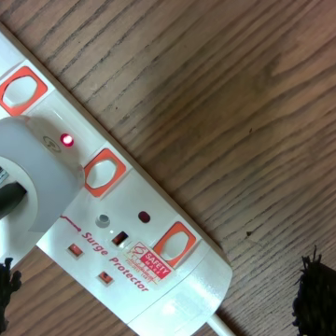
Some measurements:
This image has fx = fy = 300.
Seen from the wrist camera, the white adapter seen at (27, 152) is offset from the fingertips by 50mm to the left.
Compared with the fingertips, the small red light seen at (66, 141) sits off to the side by 44mm to the left.
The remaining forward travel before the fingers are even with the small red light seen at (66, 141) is 67mm.
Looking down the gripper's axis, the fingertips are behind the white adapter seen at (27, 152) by 35mm.
